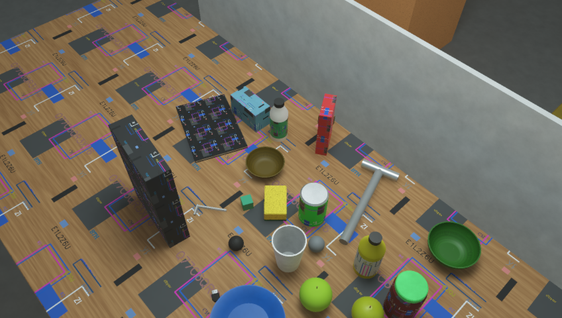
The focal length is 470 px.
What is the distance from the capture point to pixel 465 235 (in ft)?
4.03

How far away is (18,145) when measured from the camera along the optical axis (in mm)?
1433

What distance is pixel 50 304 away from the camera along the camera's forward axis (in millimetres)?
1131

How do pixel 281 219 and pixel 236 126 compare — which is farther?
pixel 236 126

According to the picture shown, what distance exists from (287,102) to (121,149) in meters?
0.64

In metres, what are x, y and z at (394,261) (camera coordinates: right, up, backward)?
(0.291, -0.262, -1.210)

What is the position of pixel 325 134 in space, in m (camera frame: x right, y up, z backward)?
(0.127, 0.071, -1.346)

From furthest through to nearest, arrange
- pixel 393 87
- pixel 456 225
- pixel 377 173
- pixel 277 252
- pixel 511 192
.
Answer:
pixel 393 87
pixel 511 192
pixel 377 173
pixel 456 225
pixel 277 252

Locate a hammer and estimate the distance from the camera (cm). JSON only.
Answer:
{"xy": [366, 196], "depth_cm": 130.2}

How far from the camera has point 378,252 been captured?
1.09 metres

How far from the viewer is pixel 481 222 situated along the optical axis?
1.63 m

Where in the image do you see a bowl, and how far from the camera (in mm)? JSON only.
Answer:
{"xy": [454, 245], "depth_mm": 1235}

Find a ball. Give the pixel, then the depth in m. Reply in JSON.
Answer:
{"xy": [316, 244], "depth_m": 1.193}

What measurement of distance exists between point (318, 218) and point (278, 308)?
0.834ft

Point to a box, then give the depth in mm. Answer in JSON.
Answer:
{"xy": [325, 124], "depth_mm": 1314}

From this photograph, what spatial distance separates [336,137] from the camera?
146.7 cm

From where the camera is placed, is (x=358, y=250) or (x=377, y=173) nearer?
(x=358, y=250)

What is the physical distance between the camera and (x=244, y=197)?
4.232ft

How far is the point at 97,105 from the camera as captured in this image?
154.1 centimetres

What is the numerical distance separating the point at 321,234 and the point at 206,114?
0.55 meters

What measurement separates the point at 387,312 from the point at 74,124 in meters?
1.08
